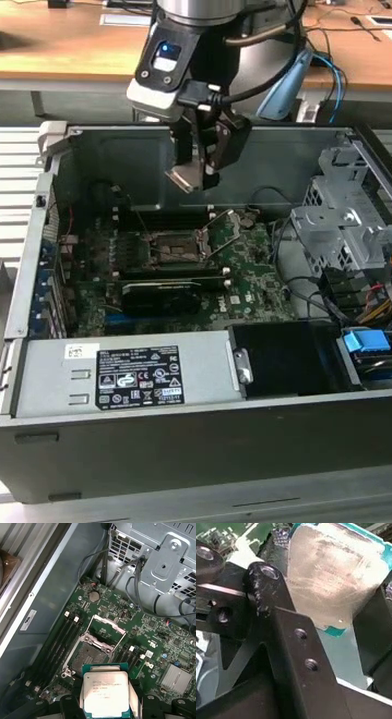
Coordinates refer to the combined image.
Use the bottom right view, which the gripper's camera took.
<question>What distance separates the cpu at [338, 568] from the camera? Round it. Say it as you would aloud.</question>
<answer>fourteen centimetres</answer>
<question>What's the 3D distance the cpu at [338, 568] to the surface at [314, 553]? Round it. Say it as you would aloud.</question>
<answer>one centimetre</answer>
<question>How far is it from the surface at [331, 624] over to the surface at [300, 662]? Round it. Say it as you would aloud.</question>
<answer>eight centimetres</answer>
